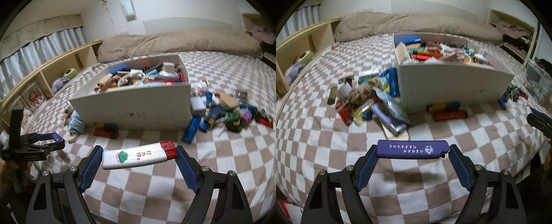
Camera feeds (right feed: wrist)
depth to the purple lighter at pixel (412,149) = 11 cm
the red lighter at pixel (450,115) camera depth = 21 cm
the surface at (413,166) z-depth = 15 cm
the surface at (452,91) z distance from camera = 19 cm
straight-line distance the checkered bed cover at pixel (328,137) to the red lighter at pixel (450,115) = 26 cm
